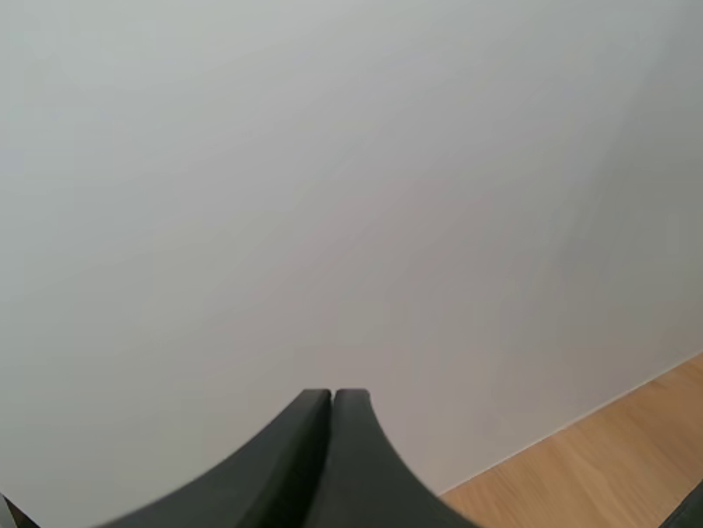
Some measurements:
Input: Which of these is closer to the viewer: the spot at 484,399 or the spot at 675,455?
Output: spot at 675,455
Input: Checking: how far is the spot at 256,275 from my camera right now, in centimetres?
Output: 54.1
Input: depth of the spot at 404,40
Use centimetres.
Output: 47.9
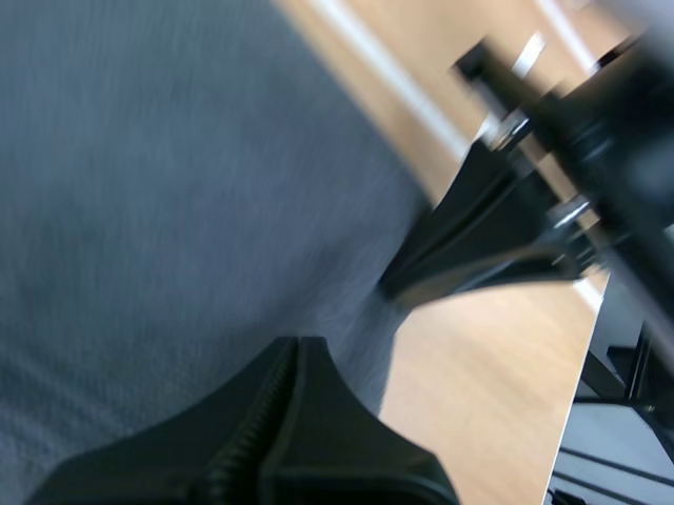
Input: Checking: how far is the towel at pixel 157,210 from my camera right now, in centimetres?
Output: 13.2
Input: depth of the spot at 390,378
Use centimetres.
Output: 18.0
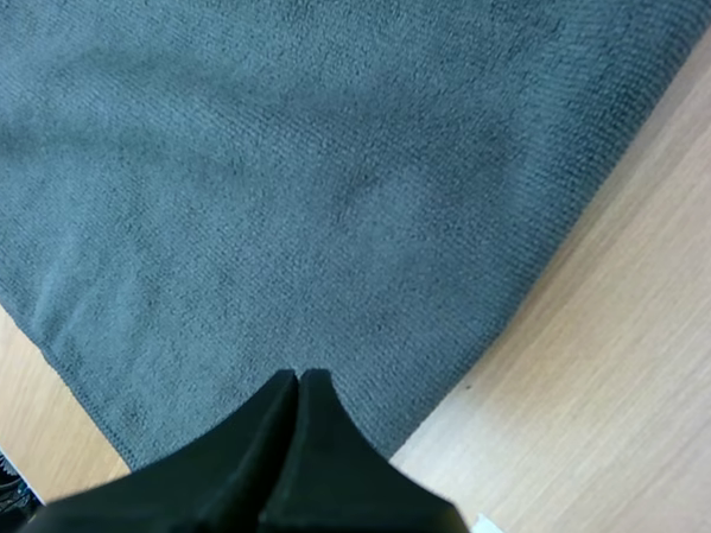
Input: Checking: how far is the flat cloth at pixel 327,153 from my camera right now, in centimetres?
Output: 16.3
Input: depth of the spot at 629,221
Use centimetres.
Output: 13.5
